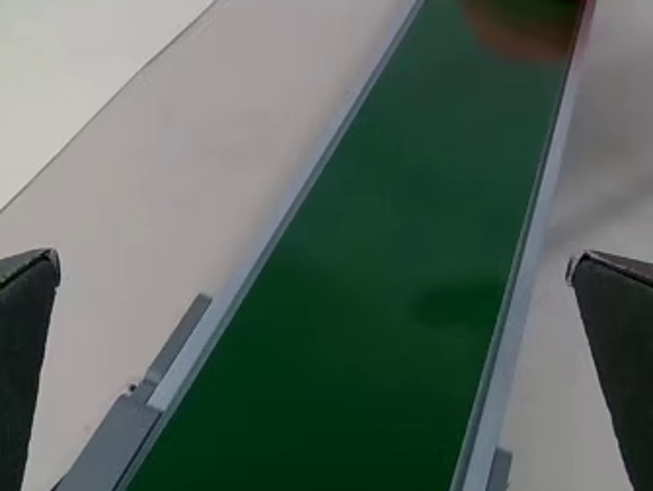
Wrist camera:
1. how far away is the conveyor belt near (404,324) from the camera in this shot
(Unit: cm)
The camera is 24.3 cm from the conveyor belt near (404,324).
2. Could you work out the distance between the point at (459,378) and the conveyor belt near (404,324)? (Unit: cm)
I get 2.4 cm.
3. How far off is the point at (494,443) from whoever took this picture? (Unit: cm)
Roughly 21.8 cm.
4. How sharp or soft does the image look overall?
Soft and slightly blurry
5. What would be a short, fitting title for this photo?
Green conveyor between gripper fingers
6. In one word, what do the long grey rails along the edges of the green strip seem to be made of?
Metal
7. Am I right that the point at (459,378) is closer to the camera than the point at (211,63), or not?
yep
